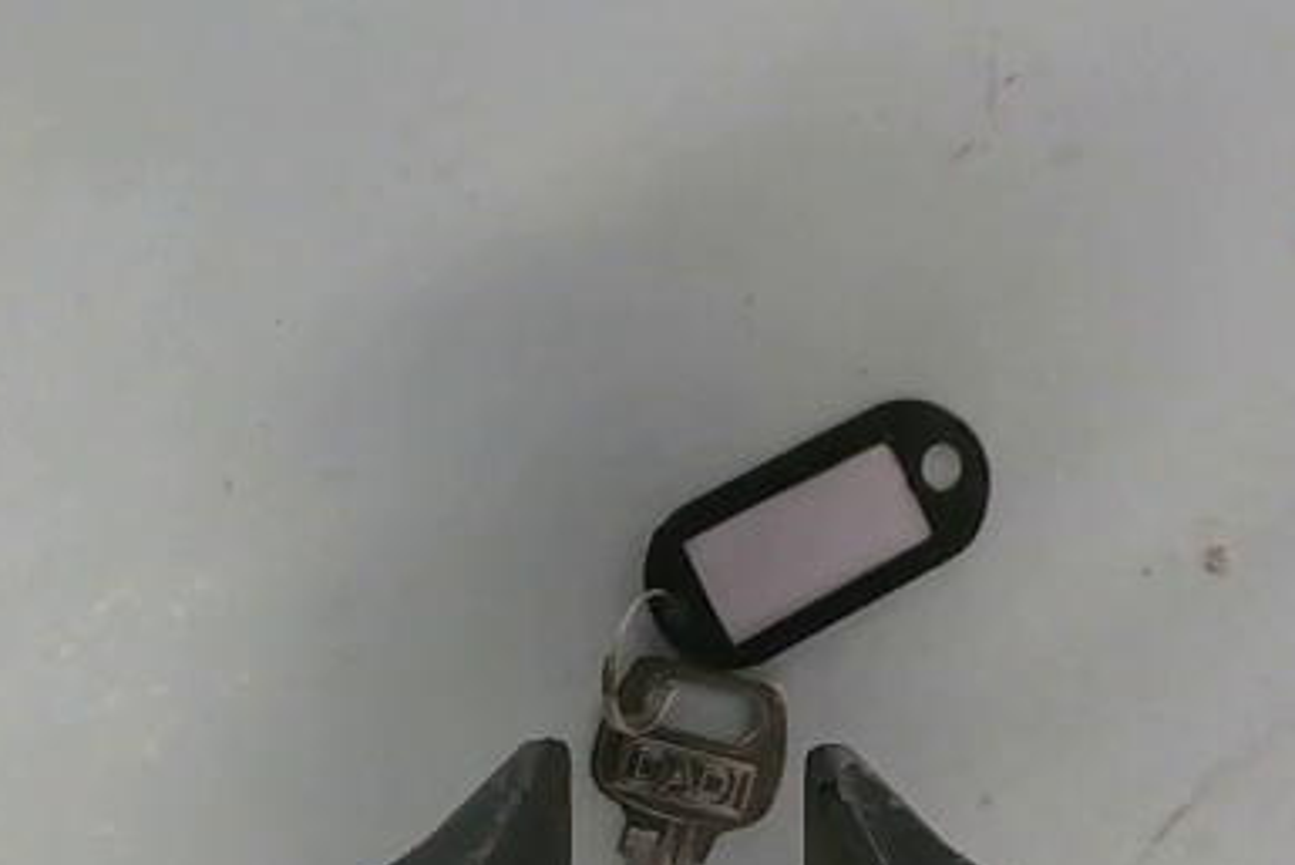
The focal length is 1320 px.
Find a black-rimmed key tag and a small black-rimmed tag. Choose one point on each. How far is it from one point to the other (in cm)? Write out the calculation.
Black-rimmed key tag: at (856, 513), depth ≈ 16.7 cm
Small black-rimmed tag: at (906, 429), depth ≈ 16.7 cm
Gap in the image plane ≈ 1.2 cm
Depth gap = 16.7 - 16.7 = 0.0 cm
Straight-line distance = √(gap in the image plane² + depth gap²) = √(1.2² + 0.0²) = 1.2 cm
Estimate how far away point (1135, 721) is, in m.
0.177
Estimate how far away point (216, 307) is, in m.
0.149
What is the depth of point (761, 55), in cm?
16.1
